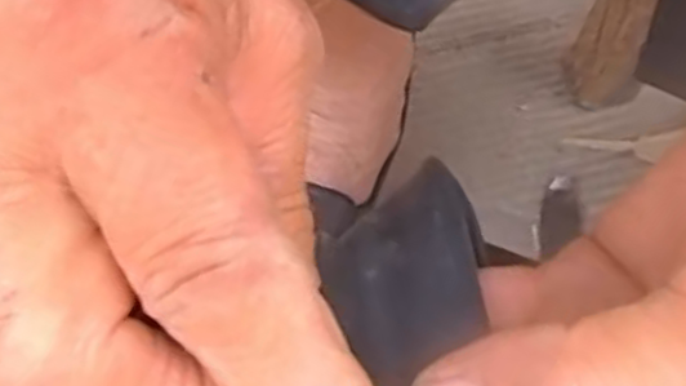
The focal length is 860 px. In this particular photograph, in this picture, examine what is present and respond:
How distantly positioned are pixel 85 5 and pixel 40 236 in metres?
0.03

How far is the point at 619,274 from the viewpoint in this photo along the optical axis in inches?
7.29

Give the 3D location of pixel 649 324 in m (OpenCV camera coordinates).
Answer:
(0.044, 0.019, 0.136)

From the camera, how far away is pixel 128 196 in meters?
0.11

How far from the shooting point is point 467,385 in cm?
14.9

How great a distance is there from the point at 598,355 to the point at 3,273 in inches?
3.45

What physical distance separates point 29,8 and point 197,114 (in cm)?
2.6

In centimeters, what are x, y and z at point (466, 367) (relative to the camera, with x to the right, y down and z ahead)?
(2.0, 2.9, 15.0)

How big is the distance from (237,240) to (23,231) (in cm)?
2.9

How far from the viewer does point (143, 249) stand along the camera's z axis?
0.11 meters

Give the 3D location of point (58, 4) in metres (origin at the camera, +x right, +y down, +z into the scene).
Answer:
(-0.036, -0.024, 0.105)

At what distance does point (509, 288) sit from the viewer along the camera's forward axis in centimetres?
18.9

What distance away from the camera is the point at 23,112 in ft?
0.36

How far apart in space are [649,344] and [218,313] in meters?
0.06

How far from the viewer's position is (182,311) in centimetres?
11.2

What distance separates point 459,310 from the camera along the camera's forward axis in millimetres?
177

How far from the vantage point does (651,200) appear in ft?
0.60
